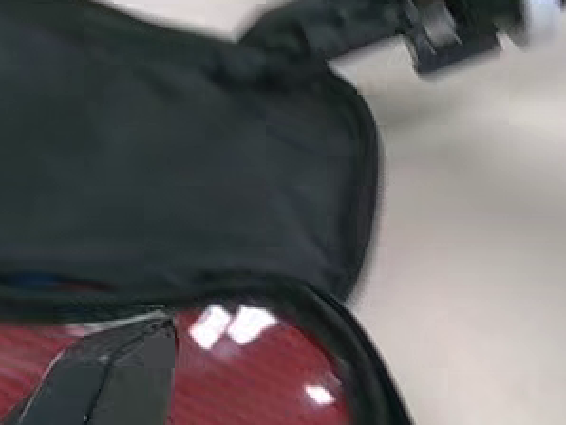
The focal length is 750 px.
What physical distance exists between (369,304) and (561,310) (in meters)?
0.067

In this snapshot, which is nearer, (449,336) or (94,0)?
(449,336)

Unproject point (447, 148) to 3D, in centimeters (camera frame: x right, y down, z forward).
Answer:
(7.0, -2.7, 32.1)

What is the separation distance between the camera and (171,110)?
12.54 inches

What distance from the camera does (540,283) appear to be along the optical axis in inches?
10.37

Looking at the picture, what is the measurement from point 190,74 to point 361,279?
0.423ft

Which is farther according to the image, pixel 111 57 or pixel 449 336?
pixel 111 57

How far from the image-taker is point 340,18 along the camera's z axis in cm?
30.5

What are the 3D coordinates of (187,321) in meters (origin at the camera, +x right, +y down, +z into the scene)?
(-0.030, 0.035, 0.240)

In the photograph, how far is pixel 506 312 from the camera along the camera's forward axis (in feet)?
0.827

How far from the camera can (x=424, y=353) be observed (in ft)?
0.780

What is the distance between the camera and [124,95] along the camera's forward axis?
0.325 m

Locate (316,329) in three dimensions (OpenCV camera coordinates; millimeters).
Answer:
(11, 38, 239)

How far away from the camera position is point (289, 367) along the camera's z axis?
230mm

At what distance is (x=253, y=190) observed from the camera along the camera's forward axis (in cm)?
28.6

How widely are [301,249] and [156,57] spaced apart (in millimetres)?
126

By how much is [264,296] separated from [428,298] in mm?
57

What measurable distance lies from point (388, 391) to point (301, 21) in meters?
0.161

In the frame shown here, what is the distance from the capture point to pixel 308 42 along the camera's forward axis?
31.2 cm

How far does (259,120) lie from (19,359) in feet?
0.466
